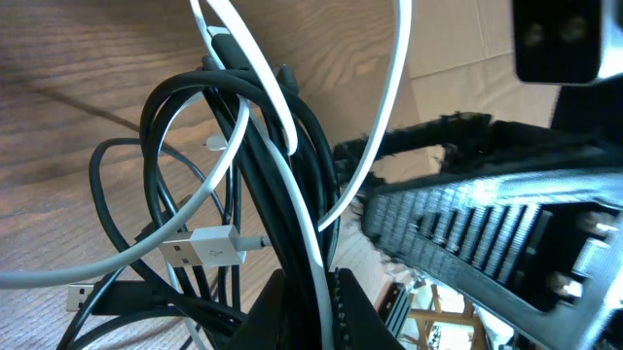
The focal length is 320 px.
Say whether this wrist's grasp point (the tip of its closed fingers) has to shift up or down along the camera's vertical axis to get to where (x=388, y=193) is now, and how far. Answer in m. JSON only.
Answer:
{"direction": "up", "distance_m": 0.028}

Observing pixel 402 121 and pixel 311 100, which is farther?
pixel 402 121

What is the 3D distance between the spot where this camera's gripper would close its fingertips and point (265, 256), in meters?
0.269

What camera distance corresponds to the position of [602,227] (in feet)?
0.282

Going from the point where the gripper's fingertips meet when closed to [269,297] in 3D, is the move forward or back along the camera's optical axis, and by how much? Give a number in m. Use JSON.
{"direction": "back", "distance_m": 0.022}

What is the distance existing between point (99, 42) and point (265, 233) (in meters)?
0.230

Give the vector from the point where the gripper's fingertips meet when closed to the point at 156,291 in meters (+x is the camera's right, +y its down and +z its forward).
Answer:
(-0.074, 0.021, 0.053)

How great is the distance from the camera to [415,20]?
0.719m

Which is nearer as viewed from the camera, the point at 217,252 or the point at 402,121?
the point at 217,252

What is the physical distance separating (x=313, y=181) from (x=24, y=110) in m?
0.215

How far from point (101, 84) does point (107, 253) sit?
0.413ft

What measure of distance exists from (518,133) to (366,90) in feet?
1.541

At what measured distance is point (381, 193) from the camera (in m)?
0.093

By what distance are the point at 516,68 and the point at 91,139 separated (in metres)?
0.267

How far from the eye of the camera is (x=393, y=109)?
679mm

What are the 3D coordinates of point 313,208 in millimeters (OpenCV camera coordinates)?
(0, 10, 94)

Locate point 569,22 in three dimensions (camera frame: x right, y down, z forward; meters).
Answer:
(0.091, -0.054, 0.111)

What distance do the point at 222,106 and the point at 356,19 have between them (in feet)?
1.845

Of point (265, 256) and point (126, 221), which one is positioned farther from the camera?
point (265, 256)

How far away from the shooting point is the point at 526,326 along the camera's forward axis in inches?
3.76

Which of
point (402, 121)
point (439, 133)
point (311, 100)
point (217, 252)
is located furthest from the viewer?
point (402, 121)

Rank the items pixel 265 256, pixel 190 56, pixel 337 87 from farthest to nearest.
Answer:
pixel 337 87 > pixel 265 256 > pixel 190 56

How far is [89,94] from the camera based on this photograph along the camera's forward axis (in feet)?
0.745

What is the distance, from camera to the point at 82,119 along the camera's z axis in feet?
0.730

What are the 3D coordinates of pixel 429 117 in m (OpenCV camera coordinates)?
(0.295, -0.149, 0.803)

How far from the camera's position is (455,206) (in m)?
0.092

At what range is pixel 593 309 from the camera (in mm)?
88
